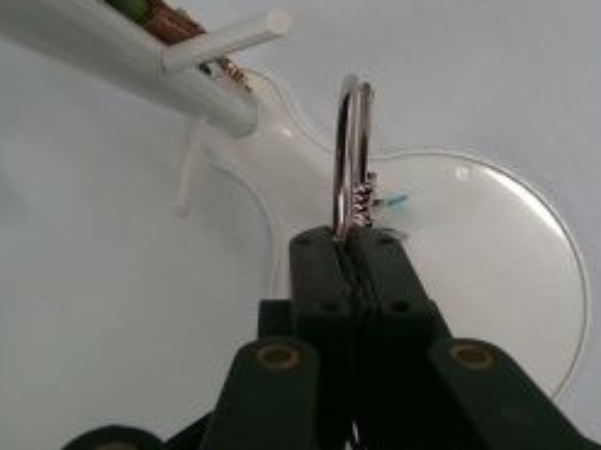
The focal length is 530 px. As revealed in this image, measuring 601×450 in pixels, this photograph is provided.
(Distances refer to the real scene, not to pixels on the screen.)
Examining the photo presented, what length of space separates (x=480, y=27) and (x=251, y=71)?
0.126 m

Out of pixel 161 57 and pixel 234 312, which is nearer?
pixel 161 57

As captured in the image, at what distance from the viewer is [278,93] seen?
0.298 metres

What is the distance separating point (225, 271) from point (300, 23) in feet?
0.488

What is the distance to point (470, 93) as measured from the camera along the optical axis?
0.285 m

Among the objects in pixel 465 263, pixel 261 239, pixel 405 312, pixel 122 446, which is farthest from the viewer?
pixel 261 239

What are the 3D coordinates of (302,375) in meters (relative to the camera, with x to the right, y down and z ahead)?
(0.000, 0.019, 0.068)

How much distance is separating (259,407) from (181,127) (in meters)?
0.274

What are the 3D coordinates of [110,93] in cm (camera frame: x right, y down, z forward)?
(-11.5, -8.0, 32.2)

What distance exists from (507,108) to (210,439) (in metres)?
0.270

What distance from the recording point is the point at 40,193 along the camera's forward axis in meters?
0.334

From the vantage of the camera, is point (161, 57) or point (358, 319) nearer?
point (358, 319)

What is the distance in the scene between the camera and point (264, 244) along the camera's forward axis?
12.23 inches

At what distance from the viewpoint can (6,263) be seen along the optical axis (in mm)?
342

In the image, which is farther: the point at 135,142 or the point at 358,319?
the point at 135,142

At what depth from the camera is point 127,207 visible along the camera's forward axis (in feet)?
1.064

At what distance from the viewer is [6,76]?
33.3 centimetres

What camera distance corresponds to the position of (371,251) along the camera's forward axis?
0.356 ft

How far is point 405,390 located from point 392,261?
0.089 ft

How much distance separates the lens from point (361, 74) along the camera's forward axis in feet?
0.968

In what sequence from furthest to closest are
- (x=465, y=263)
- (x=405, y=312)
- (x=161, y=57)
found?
(x=465, y=263) > (x=161, y=57) > (x=405, y=312)

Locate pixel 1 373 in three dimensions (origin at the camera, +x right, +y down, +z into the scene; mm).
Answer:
(-201, 100, 348)

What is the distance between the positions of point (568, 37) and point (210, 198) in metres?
0.212
